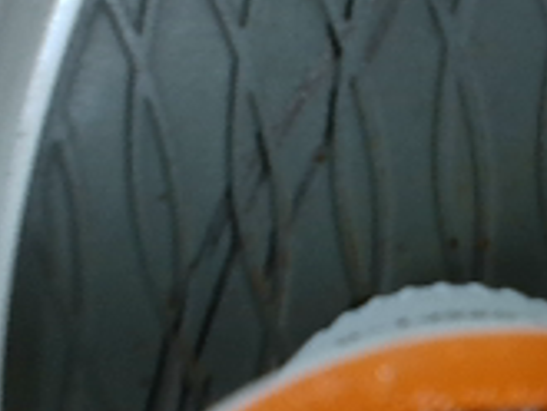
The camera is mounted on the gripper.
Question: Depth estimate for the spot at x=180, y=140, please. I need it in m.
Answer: ~0.100 metres

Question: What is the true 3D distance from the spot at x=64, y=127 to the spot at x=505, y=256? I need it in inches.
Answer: ~1.8 inches

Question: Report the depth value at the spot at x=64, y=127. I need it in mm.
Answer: ~102 millimetres

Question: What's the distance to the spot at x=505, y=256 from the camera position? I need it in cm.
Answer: ~9.7 centimetres

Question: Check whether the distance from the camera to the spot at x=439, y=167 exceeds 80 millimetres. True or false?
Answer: True

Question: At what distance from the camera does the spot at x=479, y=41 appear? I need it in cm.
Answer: ~9.2 centimetres

